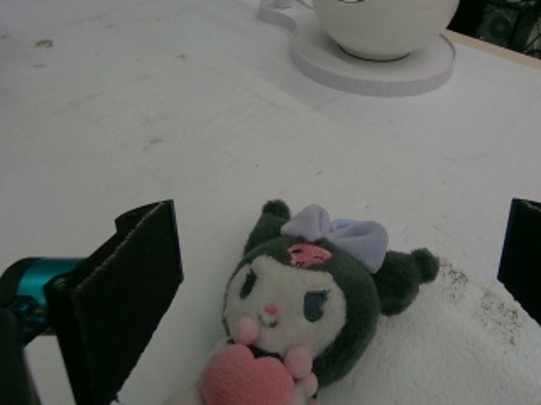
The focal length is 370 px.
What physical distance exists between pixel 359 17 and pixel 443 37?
0.14 m

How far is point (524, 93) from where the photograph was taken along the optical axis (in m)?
0.32

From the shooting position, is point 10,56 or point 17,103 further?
point 10,56

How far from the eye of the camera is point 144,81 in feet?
1.15

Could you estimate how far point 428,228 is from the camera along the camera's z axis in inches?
8.47

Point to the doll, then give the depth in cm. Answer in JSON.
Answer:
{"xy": [306, 304], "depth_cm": 12.7}

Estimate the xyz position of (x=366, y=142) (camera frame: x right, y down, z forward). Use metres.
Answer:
(0.073, -0.046, 0.275)

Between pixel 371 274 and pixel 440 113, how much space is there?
0.677 feet

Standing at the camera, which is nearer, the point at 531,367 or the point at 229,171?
the point at 531,367

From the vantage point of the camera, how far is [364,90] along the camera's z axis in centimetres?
32.0

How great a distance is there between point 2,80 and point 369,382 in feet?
1.32

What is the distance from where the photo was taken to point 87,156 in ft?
0.91

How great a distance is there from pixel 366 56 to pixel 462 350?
270 mm

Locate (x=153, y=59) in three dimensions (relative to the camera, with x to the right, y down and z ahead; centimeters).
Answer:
(-11.8, -14.5, 38.3)

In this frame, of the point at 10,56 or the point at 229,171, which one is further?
the point at 10,56

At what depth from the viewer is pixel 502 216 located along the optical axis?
218mm

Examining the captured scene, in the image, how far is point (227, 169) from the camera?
0.854ft

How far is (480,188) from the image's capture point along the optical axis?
23.6 centimetres
